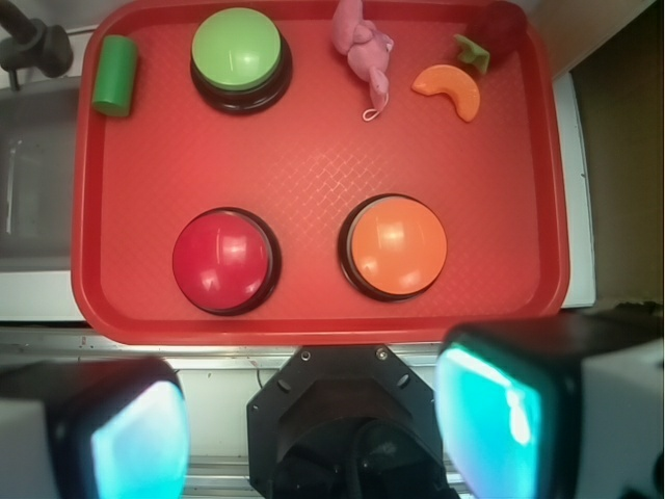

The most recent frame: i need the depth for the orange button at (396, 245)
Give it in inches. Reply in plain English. The range from the camera to the orange button at (396, 245) is 9.7 inches.
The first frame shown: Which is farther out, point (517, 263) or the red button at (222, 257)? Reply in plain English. Between point (517, 263) and the red button at (222, 257), the object deeper in the scene is point (517, 263).
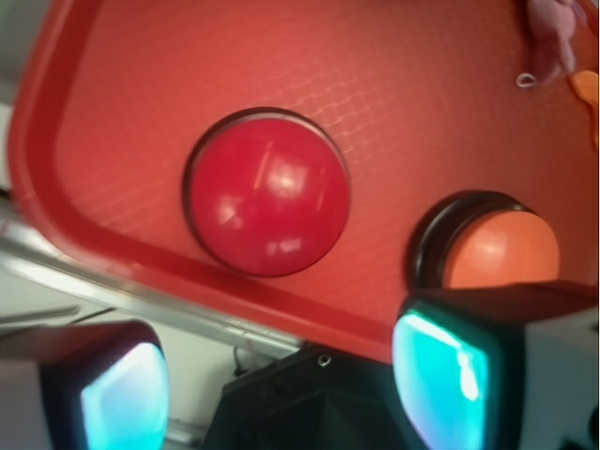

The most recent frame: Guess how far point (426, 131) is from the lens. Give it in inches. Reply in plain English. The estimated depth of point (426, 131) from the camera is 6.8 inches.
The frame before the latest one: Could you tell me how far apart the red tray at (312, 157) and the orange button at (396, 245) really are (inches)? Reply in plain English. The real-world distance between the red tray at (312, 157) and the orange button at (396, 245) is approximately 4.1 inches.
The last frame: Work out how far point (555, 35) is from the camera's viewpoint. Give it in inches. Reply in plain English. Looking through the camera, point (555, 35) is about 6.0 inches away.
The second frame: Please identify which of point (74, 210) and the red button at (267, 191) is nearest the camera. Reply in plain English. In the comparison between point (74, 210) and the red button at (267, 191), the closer to the camera is the red button at (267, 191).
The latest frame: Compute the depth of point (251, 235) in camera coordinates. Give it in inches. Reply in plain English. Along the camera's viewing axis, point (251, 235) is 5.3 inches out.
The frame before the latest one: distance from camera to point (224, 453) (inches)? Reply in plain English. Point (224, 453) lies at roughly 11.2 inches from the camera.
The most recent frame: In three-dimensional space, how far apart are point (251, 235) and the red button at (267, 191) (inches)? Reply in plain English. The Euclidean distance from point (251, 235) to the red button at (267, 191) measures 0.8 inches.
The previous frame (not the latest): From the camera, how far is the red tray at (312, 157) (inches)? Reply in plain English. The range from the camera to the red tray at (312, 157) is 11.2 inches.
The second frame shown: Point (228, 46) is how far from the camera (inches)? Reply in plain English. From where the picture was taken, point (228, 46) is about 5.9 inches away.
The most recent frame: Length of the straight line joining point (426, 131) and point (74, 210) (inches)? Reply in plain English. A string stretched from point (426, 131) to point (74, 210) would measure 7.6 inches.
